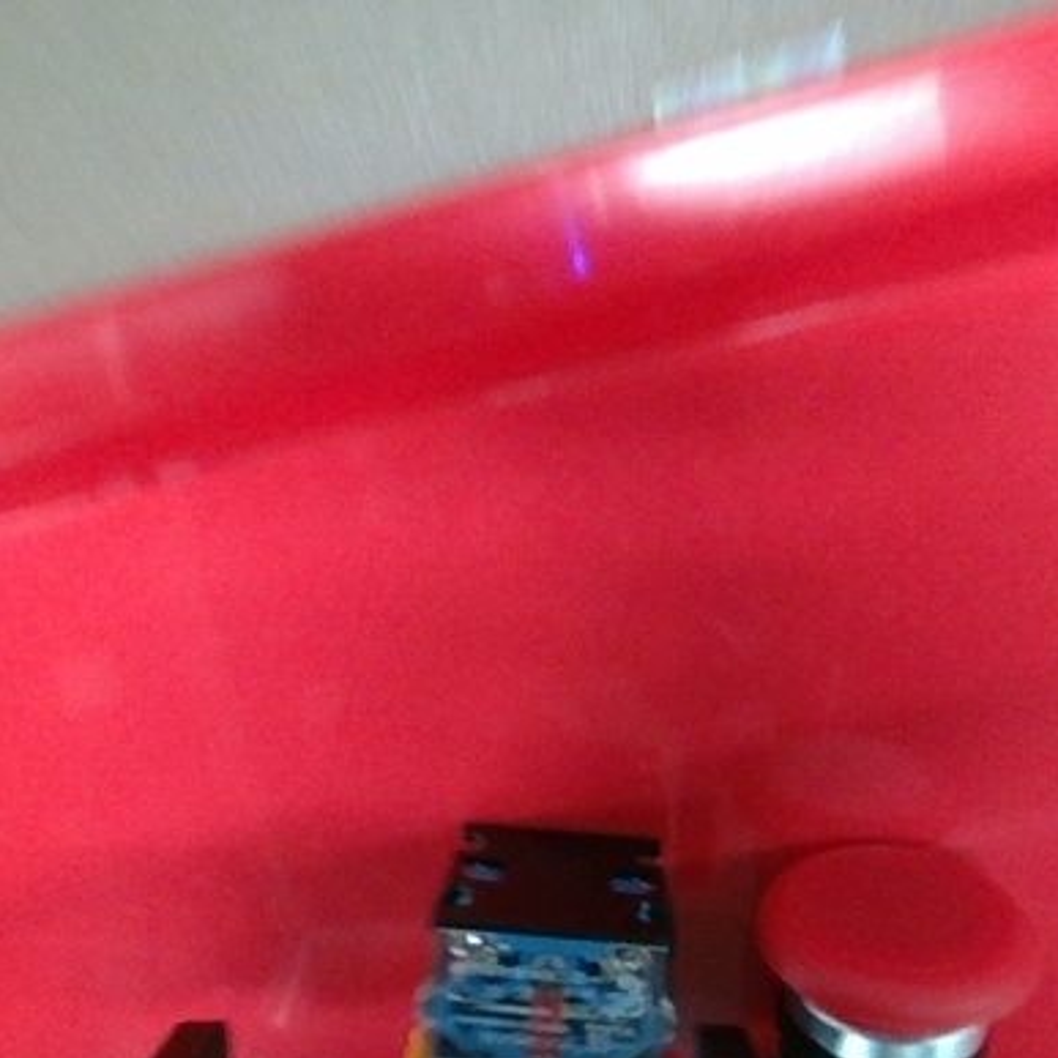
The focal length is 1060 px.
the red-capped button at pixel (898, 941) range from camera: 0.15 m.
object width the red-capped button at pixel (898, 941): 0.04 m.
